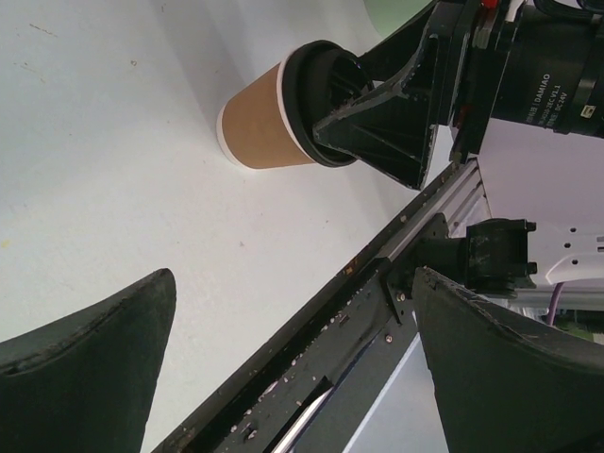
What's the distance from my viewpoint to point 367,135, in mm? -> 243 mm
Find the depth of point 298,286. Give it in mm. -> 395 mm
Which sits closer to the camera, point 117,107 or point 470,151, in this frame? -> point 470,151
